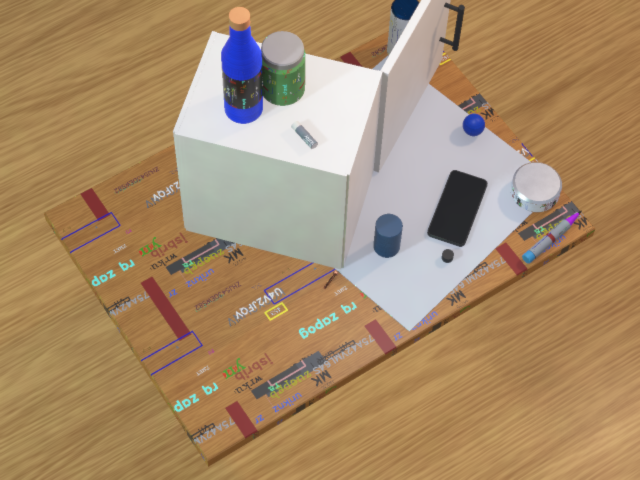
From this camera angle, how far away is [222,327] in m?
2.522

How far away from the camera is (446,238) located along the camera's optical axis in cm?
260.0

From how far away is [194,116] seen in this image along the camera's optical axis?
2367mm

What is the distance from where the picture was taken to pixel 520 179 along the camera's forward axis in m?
2.629

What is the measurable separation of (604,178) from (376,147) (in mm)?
1142

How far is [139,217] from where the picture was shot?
2.622m

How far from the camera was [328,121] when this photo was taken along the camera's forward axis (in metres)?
2.366

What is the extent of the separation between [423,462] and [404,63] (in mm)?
1065

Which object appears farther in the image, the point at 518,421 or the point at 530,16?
the point at 530,16

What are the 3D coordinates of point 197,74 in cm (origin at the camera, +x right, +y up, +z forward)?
(-19.2, 25.9, 240.5)

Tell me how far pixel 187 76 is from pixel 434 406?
3.377 feet

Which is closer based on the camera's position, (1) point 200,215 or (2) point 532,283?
(1) point 200,215

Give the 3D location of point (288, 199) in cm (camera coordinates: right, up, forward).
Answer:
(-5.0, 6.4, 242.6)

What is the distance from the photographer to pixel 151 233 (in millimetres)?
2607

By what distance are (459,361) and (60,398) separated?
2.844 ft

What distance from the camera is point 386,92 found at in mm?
2458

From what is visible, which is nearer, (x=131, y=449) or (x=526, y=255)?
(x=526, y=255)
